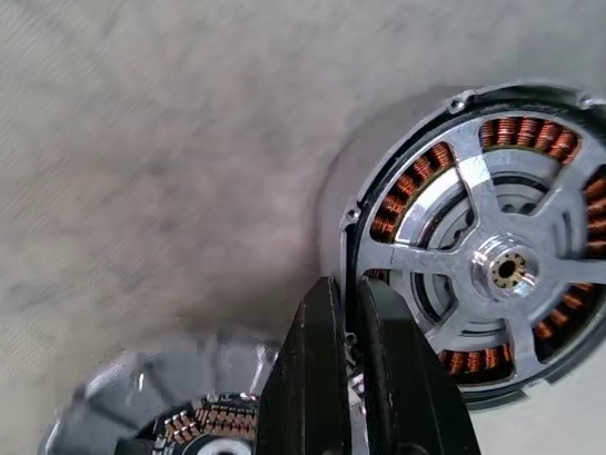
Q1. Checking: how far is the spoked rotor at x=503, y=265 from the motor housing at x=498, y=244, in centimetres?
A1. 0.8 centimetres

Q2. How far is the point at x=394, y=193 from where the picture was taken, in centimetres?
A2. 9.8 centimetres

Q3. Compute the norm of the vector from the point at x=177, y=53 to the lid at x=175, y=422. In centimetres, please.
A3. 8.6 centimetres

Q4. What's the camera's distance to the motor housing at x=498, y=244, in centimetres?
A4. 10.3 centimetres

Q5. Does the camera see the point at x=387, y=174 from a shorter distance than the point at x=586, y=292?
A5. Yes

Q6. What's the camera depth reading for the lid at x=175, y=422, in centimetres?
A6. 10.0 centimetres

